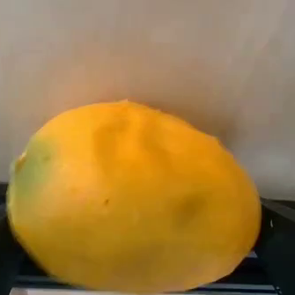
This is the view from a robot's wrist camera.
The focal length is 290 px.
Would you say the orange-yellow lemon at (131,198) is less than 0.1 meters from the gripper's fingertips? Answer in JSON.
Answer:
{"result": true}
